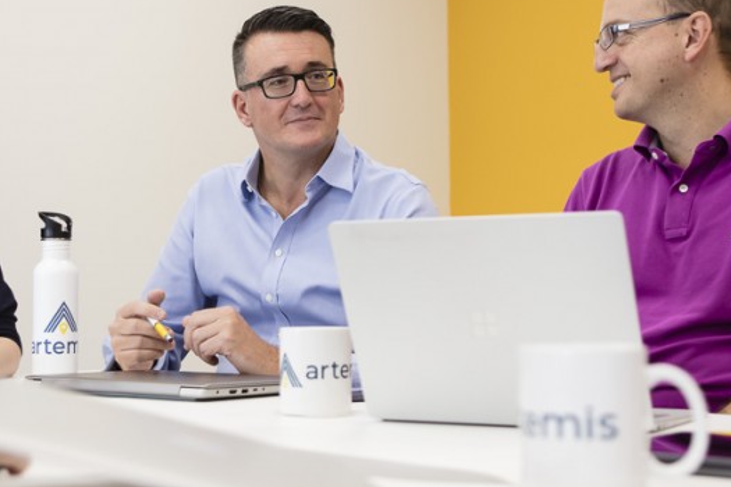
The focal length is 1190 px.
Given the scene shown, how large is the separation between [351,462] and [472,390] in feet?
1.30

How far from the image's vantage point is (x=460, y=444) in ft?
3.91

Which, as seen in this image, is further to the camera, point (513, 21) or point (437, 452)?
point (513, 21)

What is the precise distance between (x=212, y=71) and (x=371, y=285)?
2726 millimetres

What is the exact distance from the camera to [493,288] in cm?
123

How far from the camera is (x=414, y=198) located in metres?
2.37

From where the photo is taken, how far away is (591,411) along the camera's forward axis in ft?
2.73

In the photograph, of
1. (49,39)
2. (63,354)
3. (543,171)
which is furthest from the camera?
(543,171)

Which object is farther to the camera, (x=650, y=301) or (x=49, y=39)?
(x=49, y=39)

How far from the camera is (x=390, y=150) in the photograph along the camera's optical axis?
4380 mm

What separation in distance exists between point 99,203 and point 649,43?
1.98 m

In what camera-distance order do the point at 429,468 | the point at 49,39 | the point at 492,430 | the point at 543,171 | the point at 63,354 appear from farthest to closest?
the point at 543,171, the point at 49,39, the point at 63,354, the point at 492,430, the point at 429,468

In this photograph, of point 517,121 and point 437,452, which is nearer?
point 437,452

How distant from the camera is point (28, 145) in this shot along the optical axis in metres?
3.45

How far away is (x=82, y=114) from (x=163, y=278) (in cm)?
125

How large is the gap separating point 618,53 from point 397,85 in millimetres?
2259

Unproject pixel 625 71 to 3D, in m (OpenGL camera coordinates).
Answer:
(0.48, 0.32, -2.18)

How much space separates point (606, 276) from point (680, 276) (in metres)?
0.86

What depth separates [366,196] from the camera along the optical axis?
95.1 inches

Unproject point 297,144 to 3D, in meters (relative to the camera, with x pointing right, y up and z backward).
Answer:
(-0.14, 0.21, -2.43)

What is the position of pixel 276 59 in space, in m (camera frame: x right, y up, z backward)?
(-0.19, 0.39, -2.46)

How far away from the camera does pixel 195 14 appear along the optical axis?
3861 millimetres

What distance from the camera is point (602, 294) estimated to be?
3.88ft
